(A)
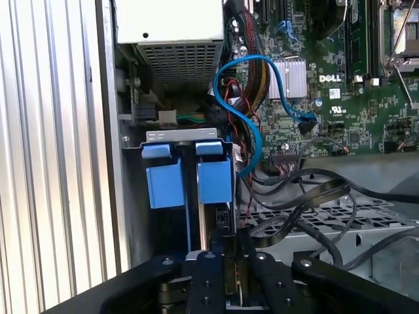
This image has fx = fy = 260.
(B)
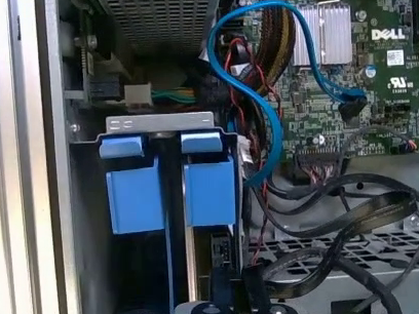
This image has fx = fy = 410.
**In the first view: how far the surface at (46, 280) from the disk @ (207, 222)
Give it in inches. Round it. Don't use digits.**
ten inches

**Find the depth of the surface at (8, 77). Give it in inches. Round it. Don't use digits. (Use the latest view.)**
twelve inches

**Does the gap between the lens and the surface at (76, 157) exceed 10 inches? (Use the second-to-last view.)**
yes

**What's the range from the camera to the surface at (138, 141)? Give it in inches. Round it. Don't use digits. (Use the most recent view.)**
six inches

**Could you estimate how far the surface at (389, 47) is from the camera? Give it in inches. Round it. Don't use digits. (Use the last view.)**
twelve inches

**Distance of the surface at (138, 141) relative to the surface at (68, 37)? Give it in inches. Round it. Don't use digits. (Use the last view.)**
two inches

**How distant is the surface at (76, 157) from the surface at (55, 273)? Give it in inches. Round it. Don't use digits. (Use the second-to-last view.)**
six inches

